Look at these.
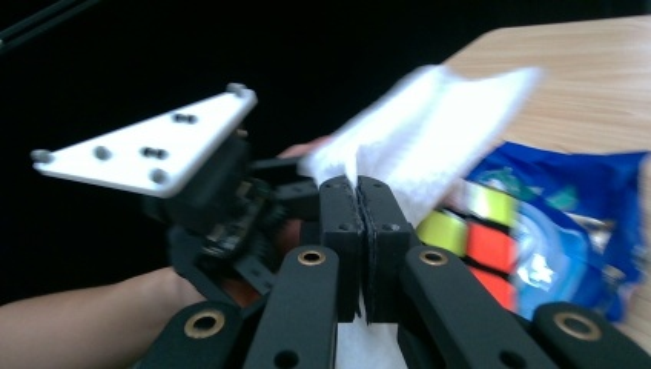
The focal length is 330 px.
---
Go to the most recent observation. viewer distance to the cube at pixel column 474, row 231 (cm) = 12.1
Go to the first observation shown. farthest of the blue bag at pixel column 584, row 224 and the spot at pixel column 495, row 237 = blue bag at pixel column 584, row 224
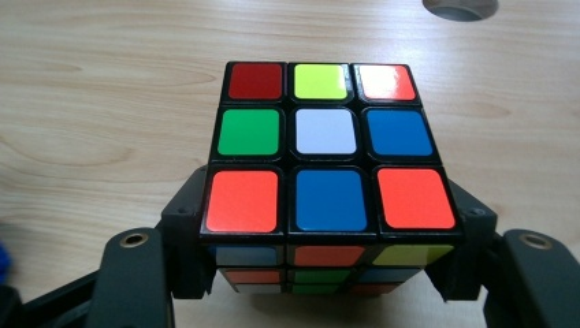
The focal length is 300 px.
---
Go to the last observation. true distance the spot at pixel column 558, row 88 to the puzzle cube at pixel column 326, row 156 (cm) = 16.1
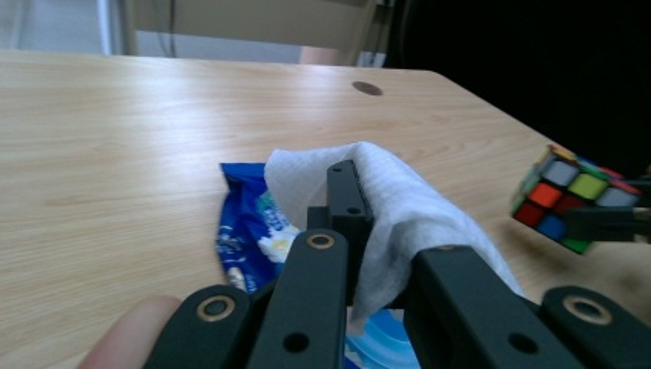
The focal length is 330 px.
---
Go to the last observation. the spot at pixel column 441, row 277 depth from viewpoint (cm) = 6.1
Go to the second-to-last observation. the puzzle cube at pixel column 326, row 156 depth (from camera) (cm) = 7.0
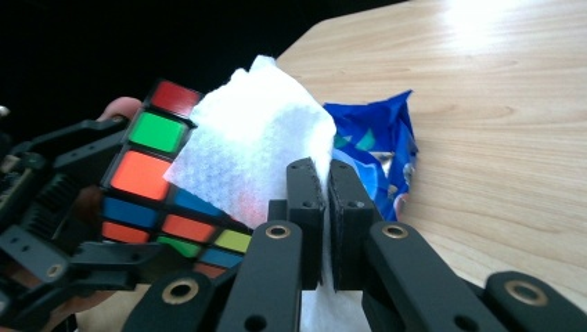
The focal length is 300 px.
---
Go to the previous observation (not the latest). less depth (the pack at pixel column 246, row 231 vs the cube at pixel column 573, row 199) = pack
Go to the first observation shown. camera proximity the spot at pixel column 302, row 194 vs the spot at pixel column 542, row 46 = spot at pixel column 302, row 194
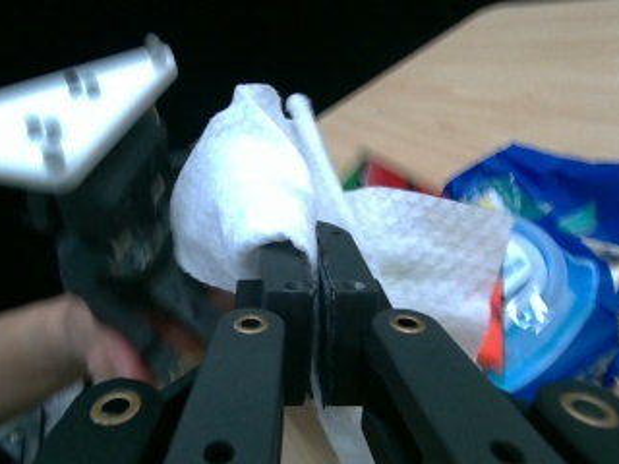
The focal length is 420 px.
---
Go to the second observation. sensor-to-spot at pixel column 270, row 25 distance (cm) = 20.9
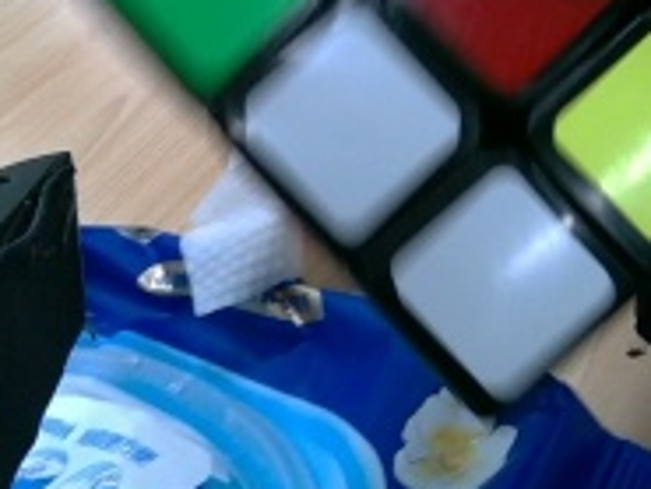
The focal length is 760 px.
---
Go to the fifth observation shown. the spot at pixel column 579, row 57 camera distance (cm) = 38.7
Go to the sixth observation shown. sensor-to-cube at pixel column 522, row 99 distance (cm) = 8.2
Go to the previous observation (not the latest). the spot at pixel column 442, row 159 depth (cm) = 35.2
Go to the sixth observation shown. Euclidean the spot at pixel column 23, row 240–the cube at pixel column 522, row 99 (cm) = 5.6
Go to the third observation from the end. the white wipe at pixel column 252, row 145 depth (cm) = 10.3
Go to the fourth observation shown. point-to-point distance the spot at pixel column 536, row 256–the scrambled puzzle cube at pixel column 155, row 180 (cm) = 18.1
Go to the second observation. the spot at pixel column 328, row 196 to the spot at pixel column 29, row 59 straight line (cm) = 25.9
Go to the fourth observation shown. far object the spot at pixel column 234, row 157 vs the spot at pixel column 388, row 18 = spot at pixel column 388, row 18
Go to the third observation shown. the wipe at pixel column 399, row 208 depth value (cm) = 8.1
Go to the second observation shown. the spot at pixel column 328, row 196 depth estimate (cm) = 6.4
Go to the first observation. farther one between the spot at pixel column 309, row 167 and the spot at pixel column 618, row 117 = spot at pixel column 618, row 117
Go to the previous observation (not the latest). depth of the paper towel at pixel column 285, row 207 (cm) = 10.1
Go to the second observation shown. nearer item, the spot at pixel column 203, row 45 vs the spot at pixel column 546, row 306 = spot at pixel column 546, row 306
